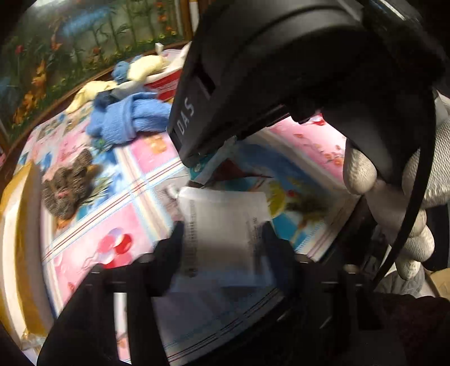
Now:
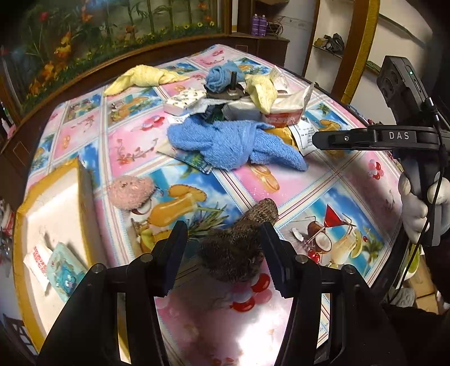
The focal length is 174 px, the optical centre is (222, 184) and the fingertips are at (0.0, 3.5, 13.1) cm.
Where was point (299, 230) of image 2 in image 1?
[177, 186]
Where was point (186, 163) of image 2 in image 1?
[96, 146]
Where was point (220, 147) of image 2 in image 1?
[106, 123]
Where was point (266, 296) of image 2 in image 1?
[127, 259]
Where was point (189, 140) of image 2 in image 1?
[91, 126]
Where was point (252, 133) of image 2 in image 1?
[128, 103]
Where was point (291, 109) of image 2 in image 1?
[168, 71]
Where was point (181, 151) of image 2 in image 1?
[93, 138]
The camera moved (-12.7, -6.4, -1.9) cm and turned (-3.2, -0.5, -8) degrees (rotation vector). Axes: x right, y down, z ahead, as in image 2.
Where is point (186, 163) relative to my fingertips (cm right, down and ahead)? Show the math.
Same point in image 1: (96, 146)
Lens distortion: too large to triangulate
Depth by eye ≈ 22.6 cm
Right of the camera = (x - centre x) * depth / focal length = (186 - 222) * 22.6 / 174 = -4.7 cm
Down from the camera = (y - centre y) * depth / focal length = (163 - 184) * 22.6 / 174 = -2.7 cm
Offset = (right, down, depth) - fingertips = (-4.7, -2.7, 22.6) - (0.0, 3.5, 13.1) = (-4.7, -6.2, 9.5) cm
Would the fingertips close on that exact spot? no
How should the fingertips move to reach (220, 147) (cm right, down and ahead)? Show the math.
Same point in image 1: (106, 123)
Lens distortion: too large to triangulate
Depth by eye ≈ 18.5 cm
Right of the camera = (x - centre x) * depth / focal length = (220 - 222) * 18.5 / 174 = -0.2 cm
Down from the camera = (y - centre y) * depth / focal length = (147 - 184) * 18.5 / 174 = -3.9 cm
Offset = (right, down, depth) - fingertips = (-0.2, -3.9, 18.5) - (0.0, 3.5, 13.1) = (-0.2, -7.4, 5.4) cm
Would the fingertips close on that exact spot? no
